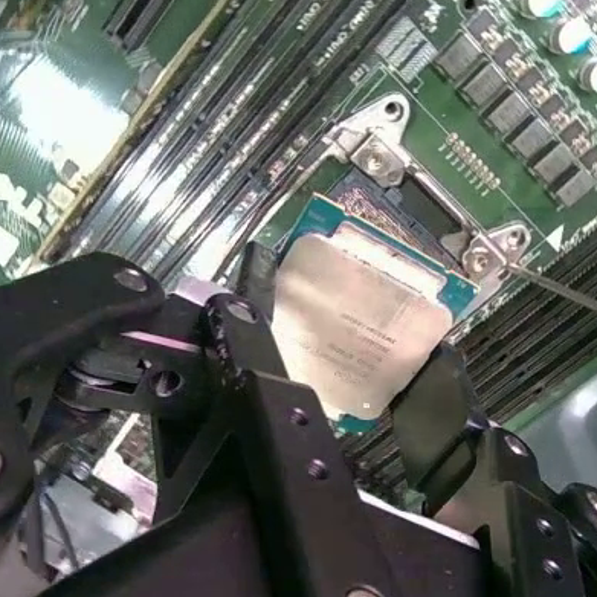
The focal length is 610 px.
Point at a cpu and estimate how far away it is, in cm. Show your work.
Pixel: (364, 306)
Endpoints: (275, 279), (422, 365)
Apparent size = sqrt((422 - 275)**2 + (365 - 279)**2) = 170 px
Physical size ~ 4.2 cm
Depth = focal length * physical size / apparent size = 610 * 4.2 / 170 = 15.1 cm
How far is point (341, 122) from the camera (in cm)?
17.4
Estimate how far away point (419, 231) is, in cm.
18.8
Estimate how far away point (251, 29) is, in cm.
16.2
